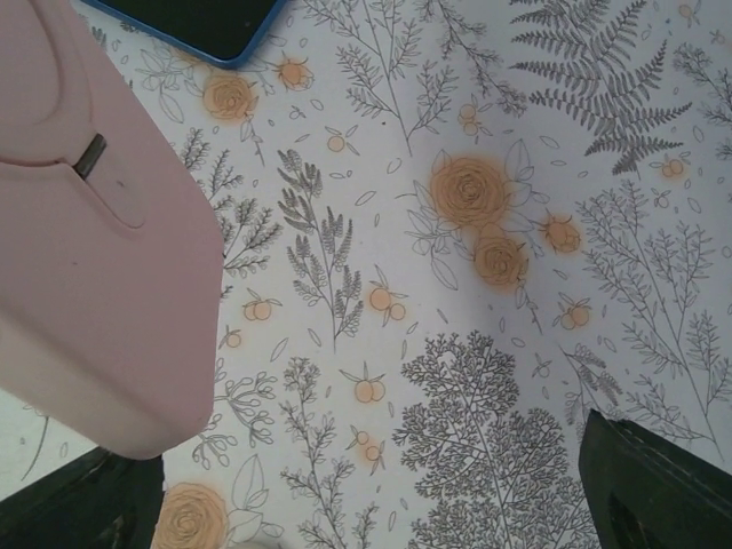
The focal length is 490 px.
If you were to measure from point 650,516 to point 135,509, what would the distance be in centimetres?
8.8

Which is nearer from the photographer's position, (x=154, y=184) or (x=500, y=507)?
(x=154, y=184)

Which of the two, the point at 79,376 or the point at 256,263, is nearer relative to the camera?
the point at 79,376

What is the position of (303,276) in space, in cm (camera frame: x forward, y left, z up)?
(25.5, 3.2, -0.1)

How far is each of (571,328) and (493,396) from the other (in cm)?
5.6

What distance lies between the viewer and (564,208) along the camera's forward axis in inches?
10.71

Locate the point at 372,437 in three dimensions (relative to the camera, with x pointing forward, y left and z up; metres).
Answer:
(0.242, -0.003, -0.081)

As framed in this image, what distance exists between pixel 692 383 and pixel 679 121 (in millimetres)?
152

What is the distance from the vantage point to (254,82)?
274mm

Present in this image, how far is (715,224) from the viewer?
276mm

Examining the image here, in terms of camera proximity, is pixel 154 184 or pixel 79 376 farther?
pixel 154 184

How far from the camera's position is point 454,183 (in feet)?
0.888

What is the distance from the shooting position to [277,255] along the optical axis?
0.257m

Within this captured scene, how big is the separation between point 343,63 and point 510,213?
127 mm

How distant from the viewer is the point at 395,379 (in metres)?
0.248

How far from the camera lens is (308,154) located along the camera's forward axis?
10.56 inches

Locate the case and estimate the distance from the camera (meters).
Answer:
[33,228], 0.066 meters

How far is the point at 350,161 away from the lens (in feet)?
0.883
